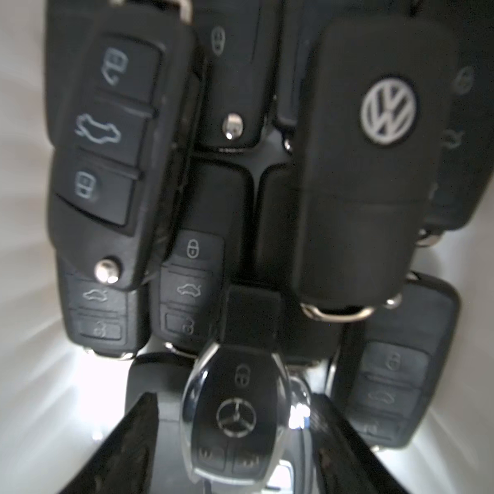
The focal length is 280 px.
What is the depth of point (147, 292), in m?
0.096
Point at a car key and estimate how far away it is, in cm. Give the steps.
Location: (124, 132)
Edges: (57, 125), (189, 152)
Size in pixels = sqrt((189 - 57)^2 + (152 - 125)^2) = 135 px
Physical size: about 3.2 cm
Distance from the camera = focal length * physical size / size in pixels = 280 * 3.2 / 135 = 6.6 cm
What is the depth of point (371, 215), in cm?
6.3
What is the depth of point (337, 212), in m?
0.064
